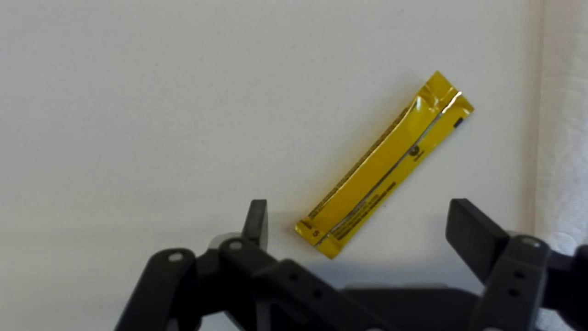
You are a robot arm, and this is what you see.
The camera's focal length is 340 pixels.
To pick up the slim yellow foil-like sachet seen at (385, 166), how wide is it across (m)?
Maybe 0.024 m.
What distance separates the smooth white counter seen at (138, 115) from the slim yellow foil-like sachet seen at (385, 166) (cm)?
About 12.4 cm.
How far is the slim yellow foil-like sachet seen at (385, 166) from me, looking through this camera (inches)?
I'd estimate 6.7 in.
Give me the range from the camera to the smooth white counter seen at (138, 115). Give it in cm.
16.2 cm.
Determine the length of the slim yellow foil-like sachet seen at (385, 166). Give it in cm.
Approximately 10.8 cm.
